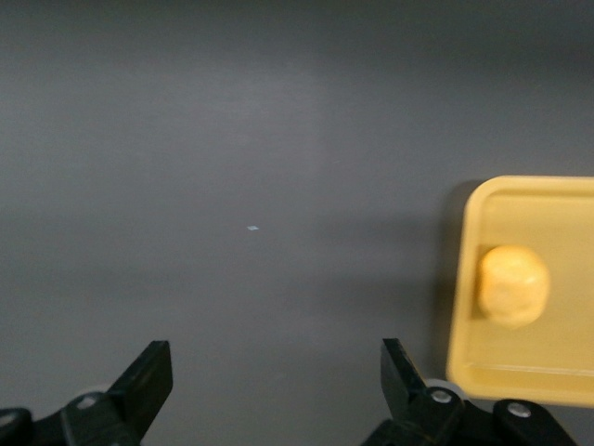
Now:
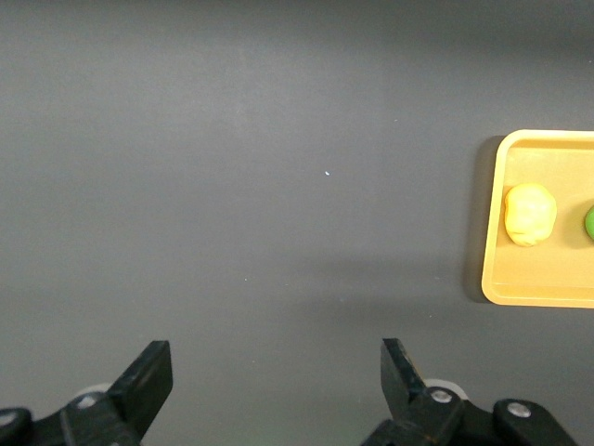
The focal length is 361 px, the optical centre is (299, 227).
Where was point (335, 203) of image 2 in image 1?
[264, 265]
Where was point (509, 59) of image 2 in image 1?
[484, 81]
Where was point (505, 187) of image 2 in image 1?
[481, 247]
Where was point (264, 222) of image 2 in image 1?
[180, 287]
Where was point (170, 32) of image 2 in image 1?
[53, 60]
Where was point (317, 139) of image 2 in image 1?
[238, 188]
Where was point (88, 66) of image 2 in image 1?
out of view
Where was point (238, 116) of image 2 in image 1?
[142, 161]
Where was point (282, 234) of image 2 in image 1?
[203, 302]
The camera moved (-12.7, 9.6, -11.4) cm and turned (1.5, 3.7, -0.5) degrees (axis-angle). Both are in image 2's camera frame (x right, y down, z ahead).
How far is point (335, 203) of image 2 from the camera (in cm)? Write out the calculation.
In image 1: (264, 265)
Lens distortion: small
Without the rotation = (264, 265) rotated by (-1.5, -3.7, 0.5) degrees = (240, 275)
Disparity in x = 240 − 335 = -95 px
Pixels from centre = 240 − 299 = -59 px
Depth = (focal length × move right − pixels from centre × move ahead) ÷ disparity = (361 × (-12.7) − (-59) × (-11.4)) ÷ (-95) = (-4584.7 − 672.6) ÷ (-95) = -5257.3 ÷ (-95) = 55.3 cm
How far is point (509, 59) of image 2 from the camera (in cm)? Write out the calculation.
In image 1: (484, 81)
Lens distortion: small
Without the rotation = (484, 81) rotated by (-1.5, -3.7, 0.5) degrees = (455, 98)
Disparity in x = 455 − 509 = -54 px
Pixels from centre = 455 − 299 = 156 px
Depth = (focal length × move right − pixels from centre × move ahead) ÷ disparity = (361 × (-12.7) − 156 × (-11.4)) ÷ (-54) = (-4584.7 − (-1778.4)) ÷ (-54) = -2806.3 ÷ (-54) = 52.0 cm
